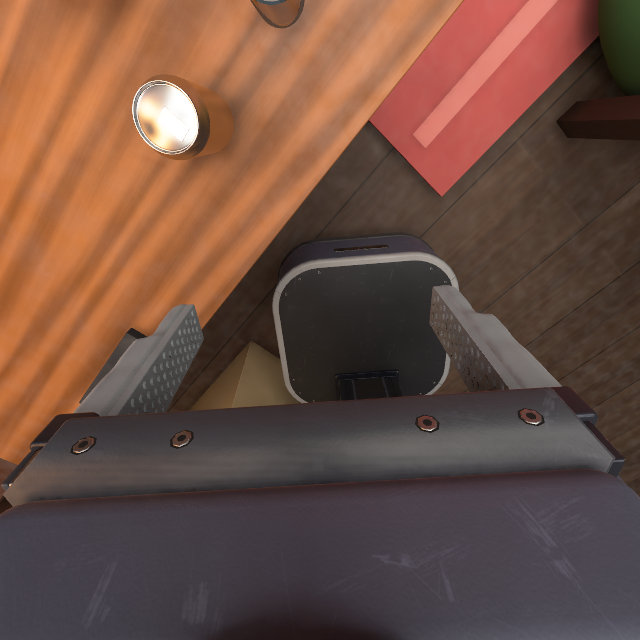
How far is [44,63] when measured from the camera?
0.365m

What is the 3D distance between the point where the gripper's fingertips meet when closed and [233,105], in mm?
340

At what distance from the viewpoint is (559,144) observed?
926 mm

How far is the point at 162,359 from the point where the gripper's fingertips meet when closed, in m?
0.069

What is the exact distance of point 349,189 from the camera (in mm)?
972

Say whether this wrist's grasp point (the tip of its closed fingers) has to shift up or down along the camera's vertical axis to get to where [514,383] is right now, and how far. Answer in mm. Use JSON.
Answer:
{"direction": "down", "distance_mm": 21}

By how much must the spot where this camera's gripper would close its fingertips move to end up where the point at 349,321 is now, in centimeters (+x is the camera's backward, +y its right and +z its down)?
(-72.9, 8.0, 0.7)

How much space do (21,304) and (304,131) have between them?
1.559 feet

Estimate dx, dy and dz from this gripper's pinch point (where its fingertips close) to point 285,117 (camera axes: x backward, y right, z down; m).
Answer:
(-0.229, -0.037, -0.230)

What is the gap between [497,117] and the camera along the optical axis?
2.855ft

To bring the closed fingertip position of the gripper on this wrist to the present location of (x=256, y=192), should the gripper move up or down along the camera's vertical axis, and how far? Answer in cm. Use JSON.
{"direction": "up", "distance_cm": 15.8}

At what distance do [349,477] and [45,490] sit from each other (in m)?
0.055

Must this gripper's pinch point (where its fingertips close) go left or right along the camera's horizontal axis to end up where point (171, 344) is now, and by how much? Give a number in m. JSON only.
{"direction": "left", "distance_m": 0.055}

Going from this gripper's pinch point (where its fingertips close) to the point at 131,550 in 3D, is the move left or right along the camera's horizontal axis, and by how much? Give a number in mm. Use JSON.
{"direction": "left", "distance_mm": 25}

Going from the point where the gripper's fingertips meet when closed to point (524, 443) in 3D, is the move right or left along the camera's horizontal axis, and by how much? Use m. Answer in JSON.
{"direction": "right", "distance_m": 0.041}

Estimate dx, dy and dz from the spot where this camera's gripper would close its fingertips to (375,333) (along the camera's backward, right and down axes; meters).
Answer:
(-0.748, 0.151, 0.039)

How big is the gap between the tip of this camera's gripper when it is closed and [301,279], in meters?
0.678

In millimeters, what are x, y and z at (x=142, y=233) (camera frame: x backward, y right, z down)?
(-455, -236, -115)

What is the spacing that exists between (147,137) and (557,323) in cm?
134.9

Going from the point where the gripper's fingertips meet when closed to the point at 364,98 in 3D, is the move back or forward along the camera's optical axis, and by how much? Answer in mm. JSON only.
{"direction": "forward", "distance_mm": 222}
